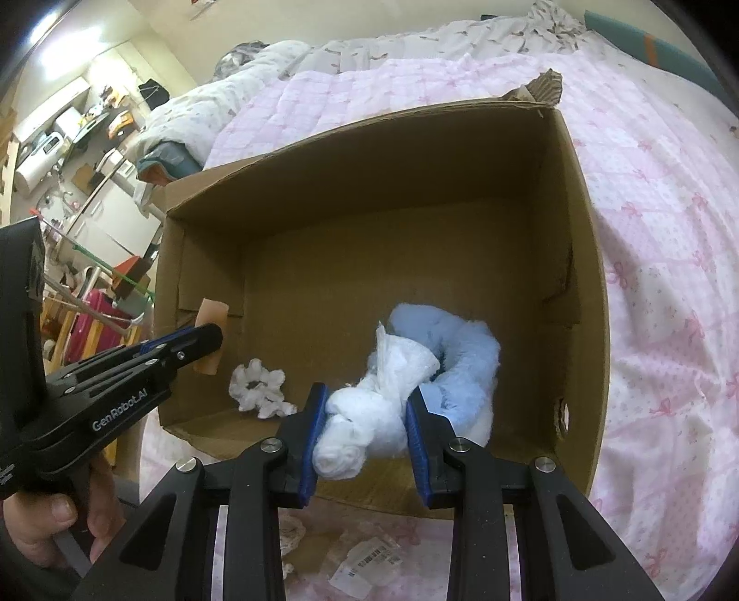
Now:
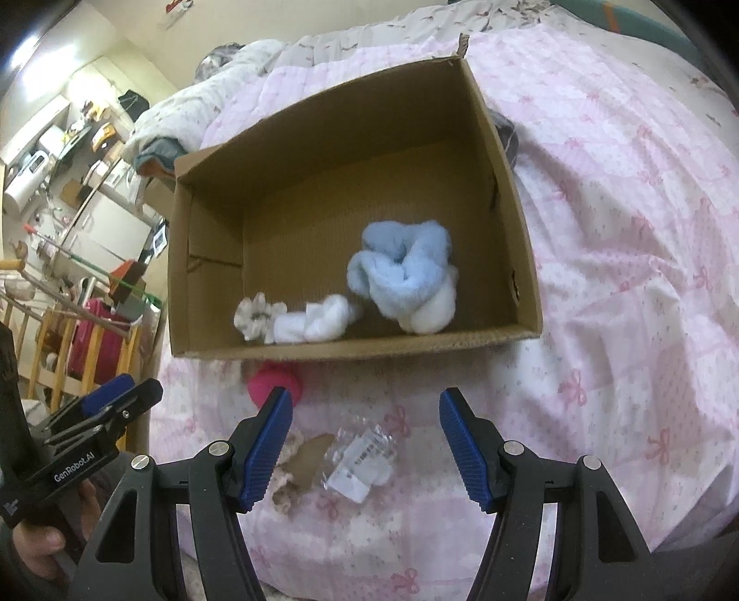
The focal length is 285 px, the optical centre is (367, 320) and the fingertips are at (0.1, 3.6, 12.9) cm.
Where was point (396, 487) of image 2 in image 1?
[397, 584]
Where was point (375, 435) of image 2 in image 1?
[382, 542]
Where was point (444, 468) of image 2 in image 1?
[446, 575]
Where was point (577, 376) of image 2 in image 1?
[599, 505]
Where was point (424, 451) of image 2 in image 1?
[430, 560]
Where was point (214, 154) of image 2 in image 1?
[212, 187]
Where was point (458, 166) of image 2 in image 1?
[513, 235]
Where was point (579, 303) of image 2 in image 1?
[616, 418]
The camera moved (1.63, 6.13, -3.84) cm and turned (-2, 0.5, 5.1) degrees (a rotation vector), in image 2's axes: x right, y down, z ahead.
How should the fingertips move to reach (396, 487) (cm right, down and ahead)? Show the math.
Match in image 1: (397, 584)
Lens distortion: too large to triangulate
Estimated depth ≈ 17.8 cm
Right of the camera ≈ 2.1 cm
Down from the camera ≈ 11.9 cm
Offset = (right, down, depth) − fingertips = (2.1, 11.9, 17.8) − (0.1, 3.6, 12.9) = (2.0, 8.3, 4.9) cm
Between the fingers? no
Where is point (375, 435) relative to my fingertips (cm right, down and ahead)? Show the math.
Match in image 1: (382, 542)
Lens distortion: too large to triangulate
Estimated depth ≈ 19.4 cm
Right of the camera ≈ 0.6 cm
Down from the camera ≈ 8.3 cm
Offset = (right, down, depth) − fingertips = (0.6, 8.3, 19.4) − (0.1, 3.6, 12.9) = (0.5, 4.7, 6.5) cm
Between the fingers? no
